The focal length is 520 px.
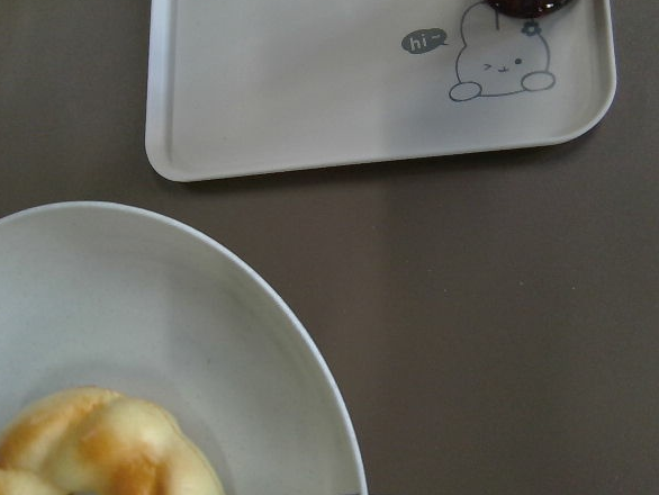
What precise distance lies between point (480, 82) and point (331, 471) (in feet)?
0.795

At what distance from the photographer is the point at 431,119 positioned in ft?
1.052

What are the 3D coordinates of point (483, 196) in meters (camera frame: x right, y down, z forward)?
(0.090, -0.030, 0.308)

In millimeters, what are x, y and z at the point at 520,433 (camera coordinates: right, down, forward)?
(104, 102, 287)

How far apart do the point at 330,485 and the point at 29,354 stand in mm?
122

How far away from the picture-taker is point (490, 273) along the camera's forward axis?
0.302 m

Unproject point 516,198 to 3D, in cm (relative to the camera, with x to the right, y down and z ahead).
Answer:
(10.8, -2.8, 30.2)

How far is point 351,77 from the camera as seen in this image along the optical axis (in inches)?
13.43

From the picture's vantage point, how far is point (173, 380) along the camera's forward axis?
0.625 ft

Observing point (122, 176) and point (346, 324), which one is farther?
point (122, 176)

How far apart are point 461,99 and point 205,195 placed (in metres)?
0.184

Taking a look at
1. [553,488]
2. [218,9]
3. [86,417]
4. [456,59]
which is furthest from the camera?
[218,9]

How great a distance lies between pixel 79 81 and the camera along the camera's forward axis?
420 millimetres

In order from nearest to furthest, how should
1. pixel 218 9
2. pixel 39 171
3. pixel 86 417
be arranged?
pixel 86 417 < pixel 218 9 < pixel 39 171

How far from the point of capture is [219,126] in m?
0.369

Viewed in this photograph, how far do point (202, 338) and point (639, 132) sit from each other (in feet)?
0.836

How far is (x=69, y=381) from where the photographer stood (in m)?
0.196

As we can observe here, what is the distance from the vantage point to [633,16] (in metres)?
0.292

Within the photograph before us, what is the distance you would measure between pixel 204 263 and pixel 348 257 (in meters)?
0.160

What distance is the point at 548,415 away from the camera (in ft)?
0.933

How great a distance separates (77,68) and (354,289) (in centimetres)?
29.9

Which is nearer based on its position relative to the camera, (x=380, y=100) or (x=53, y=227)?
(x=53, y=227)
